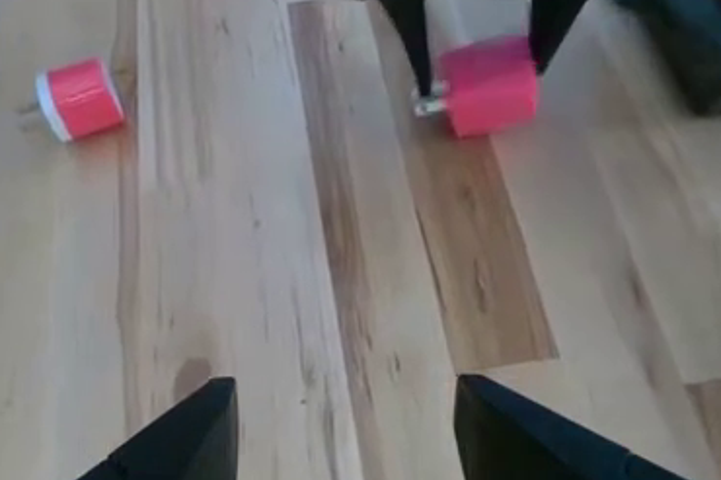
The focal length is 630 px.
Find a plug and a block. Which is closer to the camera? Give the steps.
Plug: pixel (78, 100), depth: about 31.4 cm
Block: pixel (486, 84), depth: about 28.3 cm
Compare the depths: 28.3 < 31.4
Answer: block
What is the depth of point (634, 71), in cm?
31.9
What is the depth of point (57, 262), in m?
0.30
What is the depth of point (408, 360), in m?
0.27
